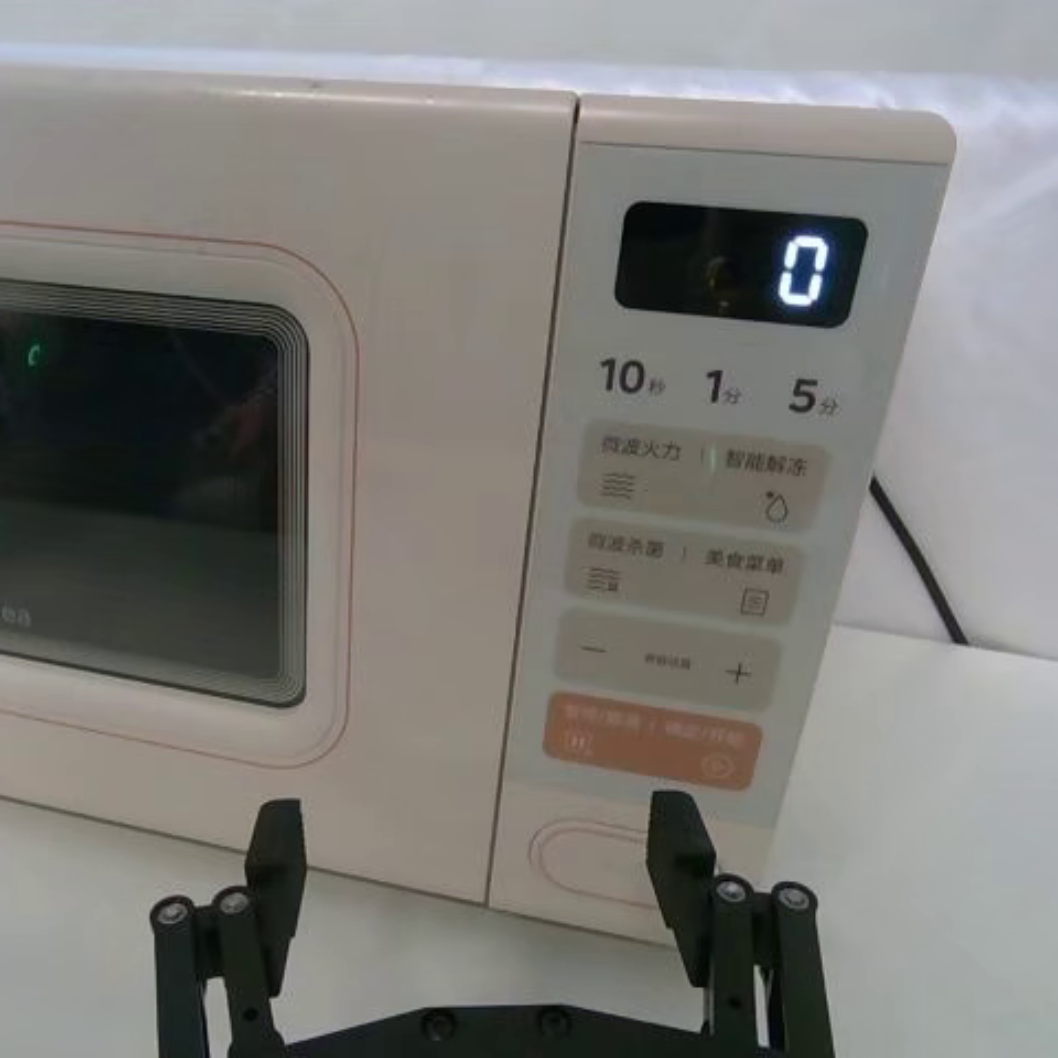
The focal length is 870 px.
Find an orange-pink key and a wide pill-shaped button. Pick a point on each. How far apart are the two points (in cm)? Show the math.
Orange-pink key: at (655, 735), depth: about 24.4 cm
Wide pill-shaped button: at (600, 854), depth: about 26.3 cm
Difference in the image plane: about 4.2 cm
Depth difference = 26.3 - 24.4 = 1.9 cm
Distance = sqrt(difference in the image plane^2 + depth difference^2) = sqrt(4.2^2 + 1.9^2) = 4.6 cm
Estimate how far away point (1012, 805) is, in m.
0.374
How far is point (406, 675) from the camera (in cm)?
25.7
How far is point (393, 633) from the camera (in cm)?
25.2
